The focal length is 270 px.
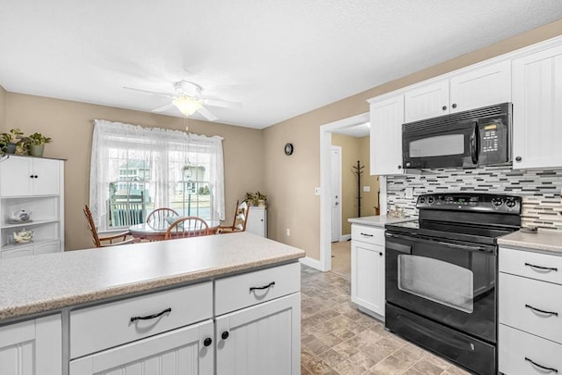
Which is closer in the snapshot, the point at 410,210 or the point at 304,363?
the point at 304,363

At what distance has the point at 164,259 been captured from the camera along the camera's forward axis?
1268 millimetres

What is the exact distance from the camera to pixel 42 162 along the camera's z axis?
3303mm

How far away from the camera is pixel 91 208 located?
3.94 metres

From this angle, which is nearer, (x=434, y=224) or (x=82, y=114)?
(x=434, y=224)

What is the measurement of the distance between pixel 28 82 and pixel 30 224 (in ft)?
5.41

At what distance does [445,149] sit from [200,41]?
2245mm

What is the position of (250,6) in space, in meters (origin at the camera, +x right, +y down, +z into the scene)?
(-0.21, -1.23, 1.88)

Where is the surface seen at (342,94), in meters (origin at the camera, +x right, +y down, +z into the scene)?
(0.81, -1.22, 3.61)

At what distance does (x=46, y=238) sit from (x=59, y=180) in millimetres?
762

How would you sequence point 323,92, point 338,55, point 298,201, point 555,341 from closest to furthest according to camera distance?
point 555,341 → point 338,55 → point 323,92 → point 298,201

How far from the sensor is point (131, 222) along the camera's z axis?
14.2 feet

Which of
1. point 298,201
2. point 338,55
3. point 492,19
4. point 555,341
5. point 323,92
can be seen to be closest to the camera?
point 555,341

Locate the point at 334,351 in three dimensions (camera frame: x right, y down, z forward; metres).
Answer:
(0.41, 1.26, 2.10)

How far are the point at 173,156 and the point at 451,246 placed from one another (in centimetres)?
415

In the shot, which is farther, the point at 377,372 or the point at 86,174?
the point at 86,174

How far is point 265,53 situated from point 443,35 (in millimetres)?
1482

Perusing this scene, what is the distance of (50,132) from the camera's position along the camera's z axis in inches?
146

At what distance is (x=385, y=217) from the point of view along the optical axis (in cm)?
290

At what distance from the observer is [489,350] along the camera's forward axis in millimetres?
1752

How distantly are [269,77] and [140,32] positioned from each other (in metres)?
1.32

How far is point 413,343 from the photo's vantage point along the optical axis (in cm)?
219

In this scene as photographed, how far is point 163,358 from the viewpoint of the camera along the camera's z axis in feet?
3.34
